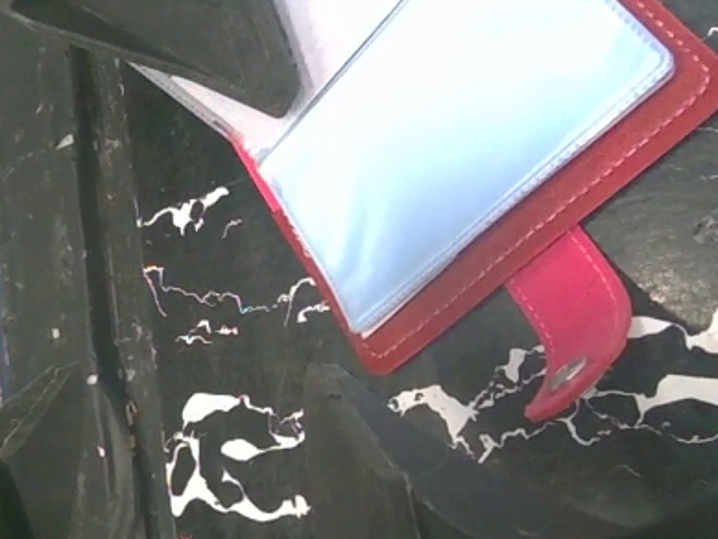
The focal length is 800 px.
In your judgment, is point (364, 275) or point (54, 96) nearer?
point (364, 275)

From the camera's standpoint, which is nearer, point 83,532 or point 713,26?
point 713,26

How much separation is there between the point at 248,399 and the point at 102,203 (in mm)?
104

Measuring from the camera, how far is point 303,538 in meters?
0.230

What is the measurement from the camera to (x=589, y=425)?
187mm

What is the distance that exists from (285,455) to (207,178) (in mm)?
91

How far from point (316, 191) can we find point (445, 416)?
0.225 feet

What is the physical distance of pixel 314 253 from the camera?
22.2 centimetres

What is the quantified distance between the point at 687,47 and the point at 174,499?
19.4cm

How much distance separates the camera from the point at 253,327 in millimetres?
243

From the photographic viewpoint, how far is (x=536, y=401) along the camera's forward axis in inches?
7.59

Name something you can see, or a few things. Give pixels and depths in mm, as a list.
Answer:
- holder (508,85): 193 mm

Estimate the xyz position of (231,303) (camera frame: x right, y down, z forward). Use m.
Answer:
(-0.040, 0.011, 0.248)

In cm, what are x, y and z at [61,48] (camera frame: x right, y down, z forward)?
(-12.1, -9.1, 31.2)

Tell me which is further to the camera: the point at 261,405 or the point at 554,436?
the point at 261,405

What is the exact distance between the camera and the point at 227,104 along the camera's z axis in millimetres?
240

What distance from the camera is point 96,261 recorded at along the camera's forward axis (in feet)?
0.967

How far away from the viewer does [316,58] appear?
222 millimetres
